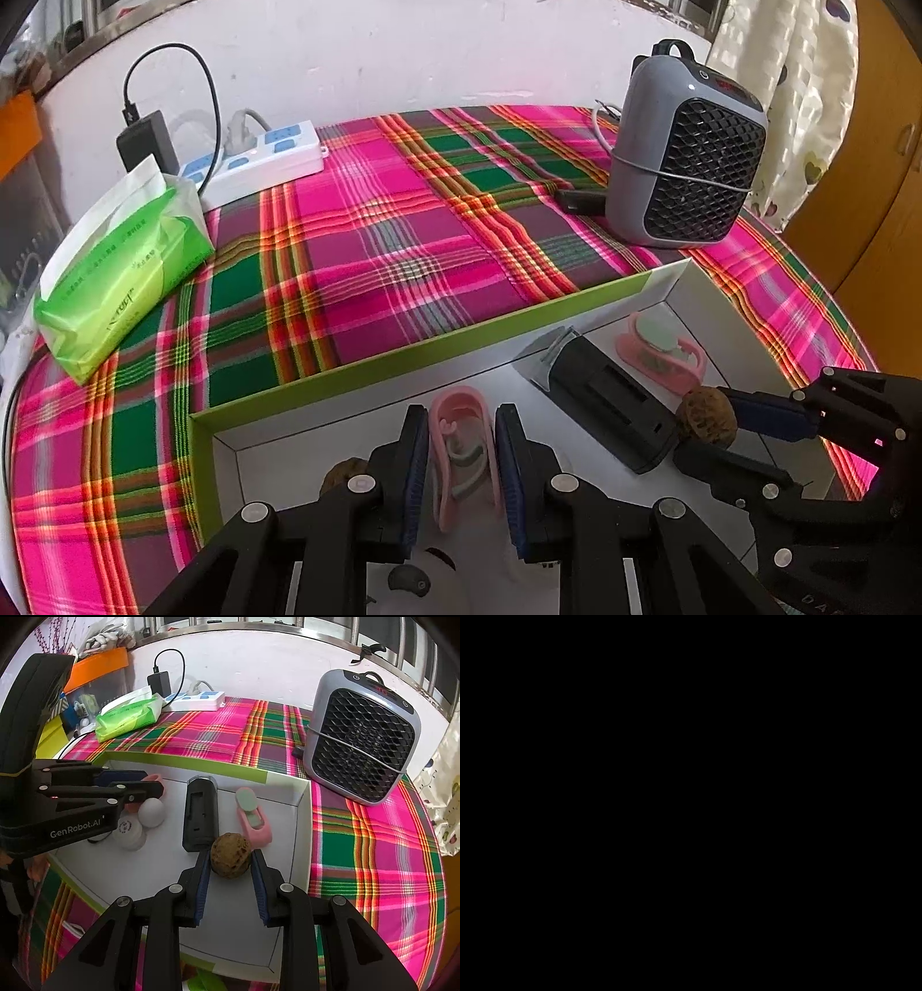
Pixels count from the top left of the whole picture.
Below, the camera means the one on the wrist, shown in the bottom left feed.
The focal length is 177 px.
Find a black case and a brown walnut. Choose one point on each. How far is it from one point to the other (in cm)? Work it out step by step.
Black case: at (200, 815), depth ~ 13.5 cm
Brown walnut: at (230, 859), depth ~ 10.5 cm
Difference across the image ~ 3.4 cm
Depth difference = 13.5 - 10.5 = 3.0 cm
Total distance = sqrt(difference across the image**2 + depth difference**2) = sqrt(3.4**2 + 3.0**2) = 4.5 cm
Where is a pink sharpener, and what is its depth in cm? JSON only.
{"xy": [253, 815], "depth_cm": 13.4}
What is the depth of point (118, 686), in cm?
38.6
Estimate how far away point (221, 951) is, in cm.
9.1
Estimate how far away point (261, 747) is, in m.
0.229
